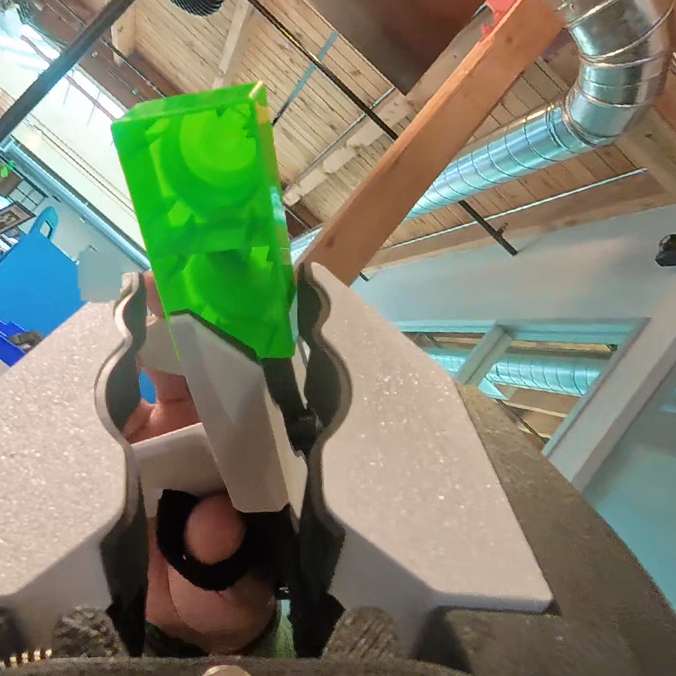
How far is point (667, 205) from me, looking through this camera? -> Around 312 cm
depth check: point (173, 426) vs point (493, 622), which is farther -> Point (173, 426)
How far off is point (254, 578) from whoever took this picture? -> Around 19 cm
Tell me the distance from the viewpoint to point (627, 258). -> Around 305 cm
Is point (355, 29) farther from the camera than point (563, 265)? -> Nope
